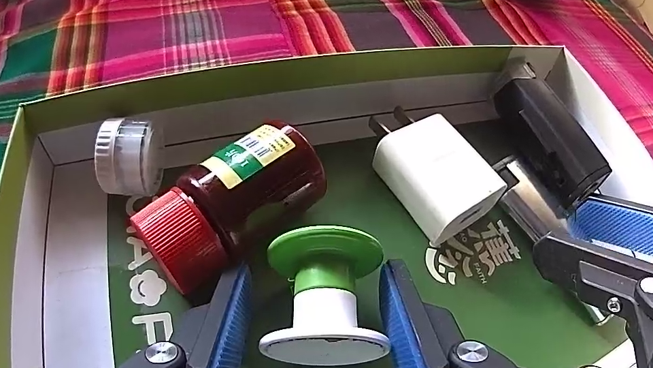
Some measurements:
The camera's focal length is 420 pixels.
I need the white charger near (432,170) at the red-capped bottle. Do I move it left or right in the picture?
Left.
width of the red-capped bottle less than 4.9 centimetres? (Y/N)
Y.
